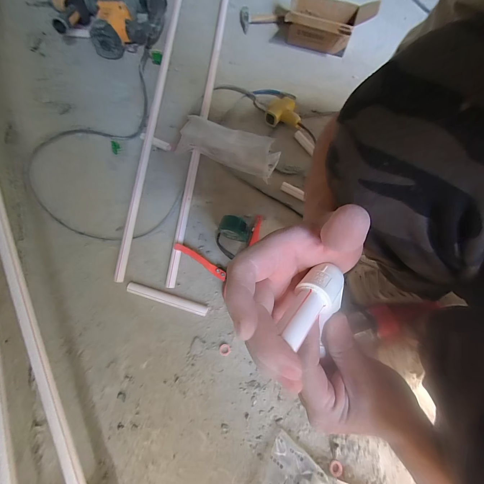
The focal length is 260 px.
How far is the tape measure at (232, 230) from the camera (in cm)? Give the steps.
Edge pixels: (219, 224), (250, 231)
True size ≈ 7.1 cm
Size in pixels = sqrt((250 - 219)^2 + (231 - 224)^2) = 32 px
Distance from the camera = focal length * true size / size in pixels = 260 * 7.1 / 32 = 57.7 cm
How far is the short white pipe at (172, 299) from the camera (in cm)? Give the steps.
Edge pixels: (127, 286), (207, 312)
True size ≈ 17.4 cm
Size in pixels = sqrt((207 - 127)^2 + (312 - 286)^2) = 84 px
Distance from the camera = focal length * true size / size in pixels = 260 * 17.4 / 84 = 53.9 cm
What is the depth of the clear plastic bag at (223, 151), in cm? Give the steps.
Edge pixels: (180, 129), (278, 163)
True size ≈ 25.4 cm
Size in pixels = sqrt((278 - 180)^2 + (163 - 129)^2) = 104 px
Distance from the camera = focal length * true size / size in pixels = 260 * 25.4 / 104 = 63.5 cm
